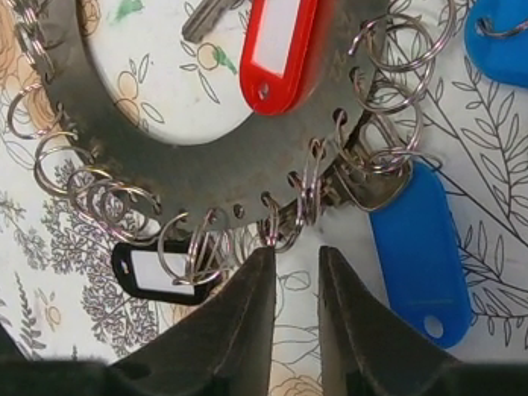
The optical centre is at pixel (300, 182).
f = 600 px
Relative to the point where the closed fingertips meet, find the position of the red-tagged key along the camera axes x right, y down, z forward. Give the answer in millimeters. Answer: (-5, -49, 7)
